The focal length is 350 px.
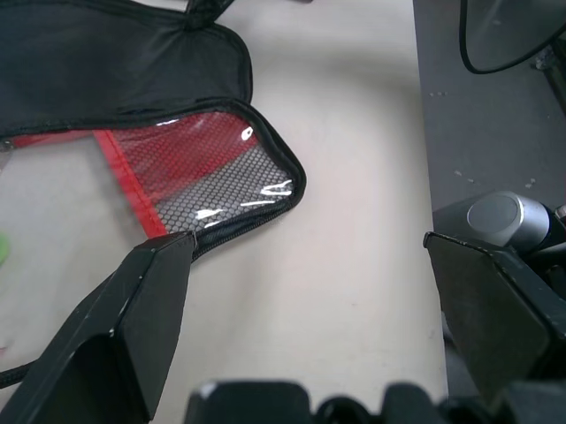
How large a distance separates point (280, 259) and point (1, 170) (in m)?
0.203

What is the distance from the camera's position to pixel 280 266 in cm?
22.7

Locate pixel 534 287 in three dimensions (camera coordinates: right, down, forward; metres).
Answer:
(0.048, 0.014, 0.066)

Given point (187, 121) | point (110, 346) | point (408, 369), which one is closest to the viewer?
point (110, 346)

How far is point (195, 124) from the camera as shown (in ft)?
0.882

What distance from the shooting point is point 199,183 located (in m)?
0.241

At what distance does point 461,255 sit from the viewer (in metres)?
0.086

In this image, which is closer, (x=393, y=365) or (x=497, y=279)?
(x=497, y=279)

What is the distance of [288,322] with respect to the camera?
209mm

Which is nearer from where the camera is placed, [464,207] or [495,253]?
[495,253]

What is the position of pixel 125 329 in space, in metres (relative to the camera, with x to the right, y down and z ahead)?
(-0.027, 0.020, 0.059)

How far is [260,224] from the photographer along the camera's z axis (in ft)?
0.771

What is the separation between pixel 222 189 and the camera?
24.3cm

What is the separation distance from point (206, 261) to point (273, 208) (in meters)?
0.058

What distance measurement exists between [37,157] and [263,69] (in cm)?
20.6

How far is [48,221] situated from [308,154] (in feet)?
0.621

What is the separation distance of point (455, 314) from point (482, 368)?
0.048 feet

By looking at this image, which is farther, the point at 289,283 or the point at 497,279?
the point at 289,283

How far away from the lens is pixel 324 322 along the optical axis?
0.692 feet

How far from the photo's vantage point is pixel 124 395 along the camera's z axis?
6.3cm

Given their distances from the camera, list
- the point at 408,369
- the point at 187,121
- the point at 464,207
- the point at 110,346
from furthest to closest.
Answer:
the point at 464,207
the point at 187,121
the point at 408,369
the point at 110,346

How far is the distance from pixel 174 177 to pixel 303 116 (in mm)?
130

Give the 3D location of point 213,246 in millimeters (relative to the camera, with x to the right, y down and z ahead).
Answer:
(-43, 21, 216)
